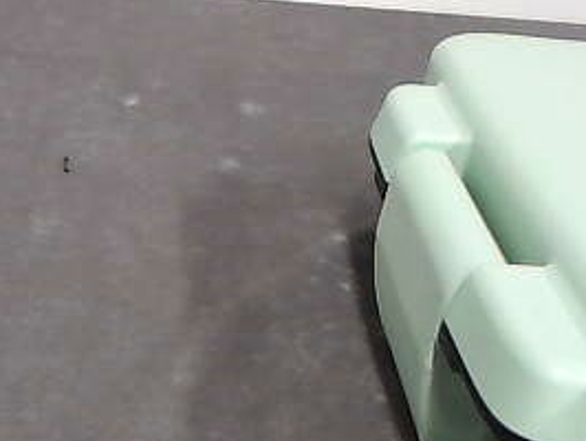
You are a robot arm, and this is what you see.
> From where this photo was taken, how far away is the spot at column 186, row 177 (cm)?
About 45.6 cm.
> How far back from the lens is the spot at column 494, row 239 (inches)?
About 11.8 in.
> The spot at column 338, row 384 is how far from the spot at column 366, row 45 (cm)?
About 35.0 cm.
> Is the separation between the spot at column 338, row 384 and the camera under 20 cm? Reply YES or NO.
NO.
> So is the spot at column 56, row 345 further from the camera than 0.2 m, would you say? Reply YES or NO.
YES.
